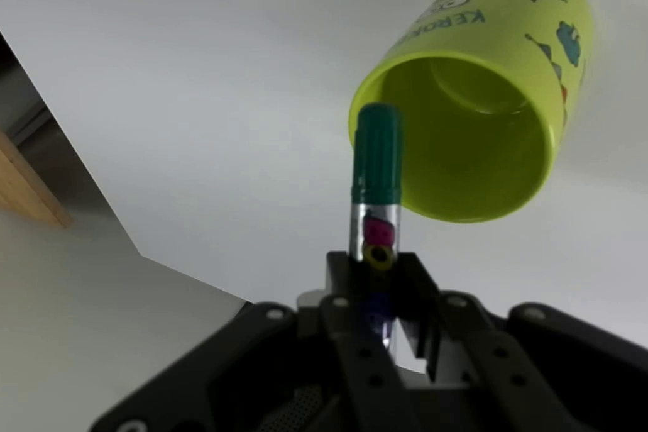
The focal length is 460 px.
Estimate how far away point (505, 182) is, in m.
0.214
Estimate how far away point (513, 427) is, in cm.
7.6
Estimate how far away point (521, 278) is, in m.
0.359
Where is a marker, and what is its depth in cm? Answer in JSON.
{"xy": [376, 157], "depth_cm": 15.7}
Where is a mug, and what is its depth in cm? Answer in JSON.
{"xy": [462, 151], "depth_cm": 25.2}
